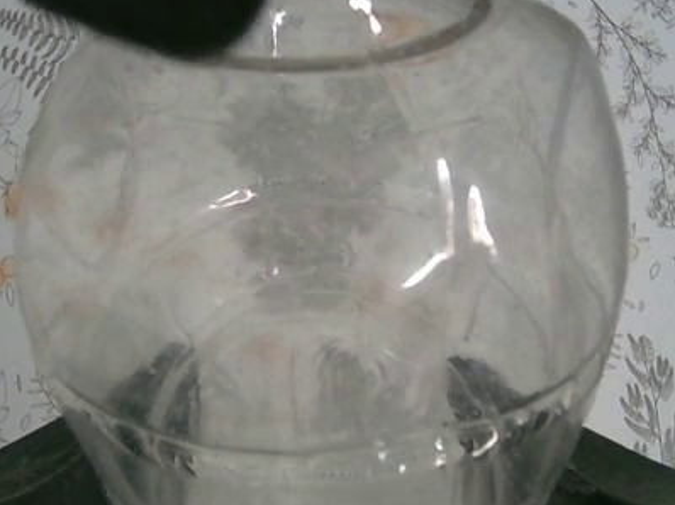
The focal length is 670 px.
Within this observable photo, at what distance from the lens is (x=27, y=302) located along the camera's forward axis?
0.309 meters

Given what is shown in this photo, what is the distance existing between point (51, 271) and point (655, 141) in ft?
0.951

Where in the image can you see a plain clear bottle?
(314,263)

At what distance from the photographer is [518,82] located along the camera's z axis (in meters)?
0.319

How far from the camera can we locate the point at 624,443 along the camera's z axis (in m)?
0.305

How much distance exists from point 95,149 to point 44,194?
3.2 cm

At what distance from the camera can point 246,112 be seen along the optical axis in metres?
0.315

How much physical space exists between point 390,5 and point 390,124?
6.1 centimetres

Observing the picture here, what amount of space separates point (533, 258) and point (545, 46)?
0.102 metres

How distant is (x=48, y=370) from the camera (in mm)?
307

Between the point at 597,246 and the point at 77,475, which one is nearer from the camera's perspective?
the point at 77,475

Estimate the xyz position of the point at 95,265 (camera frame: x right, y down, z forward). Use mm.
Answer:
(-111, 6, 301)

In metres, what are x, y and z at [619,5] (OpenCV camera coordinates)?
(0.134, -0.117, 0.322)

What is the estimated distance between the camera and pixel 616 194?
1.035 feet

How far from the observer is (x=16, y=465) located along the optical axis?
0.274ft

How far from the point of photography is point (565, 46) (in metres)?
0.322

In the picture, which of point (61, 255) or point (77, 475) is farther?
point (61, 255)
